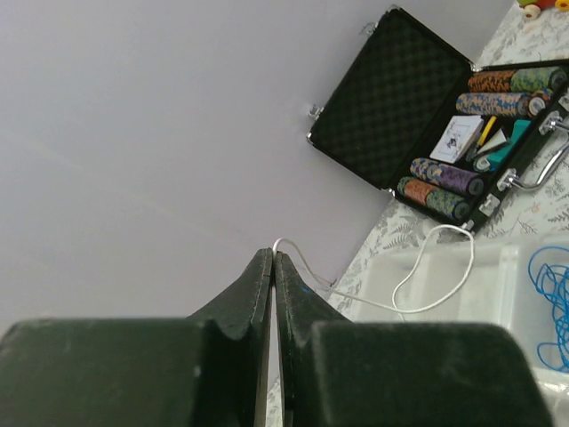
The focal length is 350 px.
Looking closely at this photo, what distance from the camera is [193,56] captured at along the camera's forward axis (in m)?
0.62

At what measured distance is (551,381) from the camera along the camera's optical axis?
0.31 meters

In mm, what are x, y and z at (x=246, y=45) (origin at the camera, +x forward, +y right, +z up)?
(642, -57, 316)

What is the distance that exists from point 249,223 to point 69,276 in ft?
1.17

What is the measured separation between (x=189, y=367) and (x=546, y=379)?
1.317ft

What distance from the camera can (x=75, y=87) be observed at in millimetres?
593

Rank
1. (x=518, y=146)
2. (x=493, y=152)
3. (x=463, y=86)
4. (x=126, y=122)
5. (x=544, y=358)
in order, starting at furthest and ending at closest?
(x=463, y=86), (x=126, y=122), (x=493, y=152), (x=518, y=146), (x=544, y=358)

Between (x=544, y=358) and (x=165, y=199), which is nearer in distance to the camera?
(x=544, y=358)

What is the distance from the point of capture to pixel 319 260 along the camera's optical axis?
0.78 metres

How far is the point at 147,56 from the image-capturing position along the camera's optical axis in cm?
60.8

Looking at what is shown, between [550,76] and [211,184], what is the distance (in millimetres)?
578

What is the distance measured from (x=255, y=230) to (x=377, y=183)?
271 mm

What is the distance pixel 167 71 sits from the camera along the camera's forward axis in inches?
24.46

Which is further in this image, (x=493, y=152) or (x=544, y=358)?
(x=493, y=152)

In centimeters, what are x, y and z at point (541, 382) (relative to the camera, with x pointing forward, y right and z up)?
(31.6, 24.2, -15.1)

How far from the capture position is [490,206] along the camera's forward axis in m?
0.51

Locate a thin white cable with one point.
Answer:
[426, 275]

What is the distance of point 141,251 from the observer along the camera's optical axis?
680 millimetres
